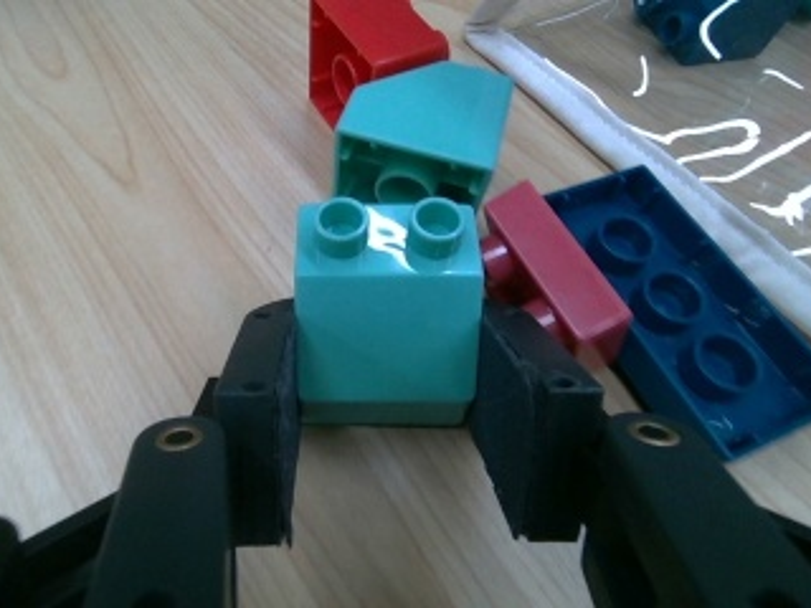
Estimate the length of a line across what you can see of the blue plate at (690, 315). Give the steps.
True size ≈ 6.3 cm
Edge pixels: (557, 192), (781, 433)
Size in the image = sqrt((781 - 557)^2 + (433 - 192)^2) = 329 px
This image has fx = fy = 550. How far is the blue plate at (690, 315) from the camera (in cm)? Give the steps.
Distance = focal length * true size / size in the image = 550 * 6.3 / 329 = 10.5 cm
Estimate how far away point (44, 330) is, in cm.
11.6
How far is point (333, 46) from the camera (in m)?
0.139
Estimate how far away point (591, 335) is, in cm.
9.0
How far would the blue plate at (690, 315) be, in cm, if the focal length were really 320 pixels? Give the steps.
Distance = focal length * true size / size in the image = 320 * 6.3 / 329 = 6.1 cm
